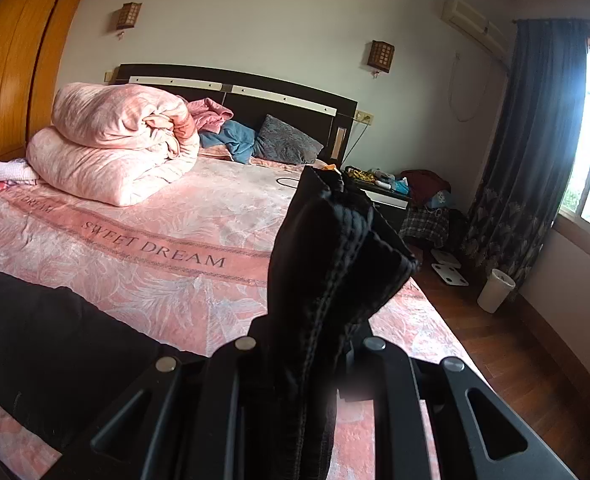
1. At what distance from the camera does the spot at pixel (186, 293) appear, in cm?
approximately 45.6 centimetres
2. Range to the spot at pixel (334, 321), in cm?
approximately 7.2 centimetres
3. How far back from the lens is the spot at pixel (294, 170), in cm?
approximately 154.3 centimetres
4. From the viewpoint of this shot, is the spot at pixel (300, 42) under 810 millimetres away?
no
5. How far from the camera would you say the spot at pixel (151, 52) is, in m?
approximately 1.410 metres
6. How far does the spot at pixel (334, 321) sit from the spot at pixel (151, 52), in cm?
approximately 231.0 centimetres
